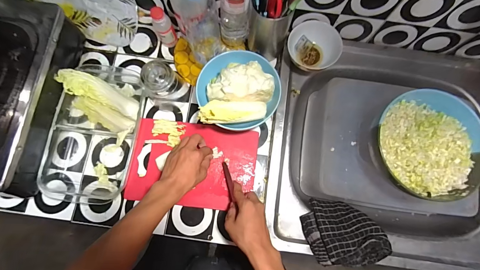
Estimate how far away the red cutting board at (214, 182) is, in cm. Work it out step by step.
Edge pixels: (130, 158), (254, 173)
Real size ≈ 27.6 cm
Size in pixels = √((254 - 130)² + (173 - 158)²) = 125 px
Focal length ≈ 250 px
Distance from the camera = focal length · real size / size in pixels = 250 · 27.6 / 125 = 55.2 cm
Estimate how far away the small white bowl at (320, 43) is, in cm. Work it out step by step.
Edge pixels: (287, 45), (343, 45)
Real size ≈ 12.9 cm
Size in pixels = 343 - 287 = 56 px
Distance from the camera = focal length · real size / size in pixels = 250 · 12.9 / 56 = 57.6 cm
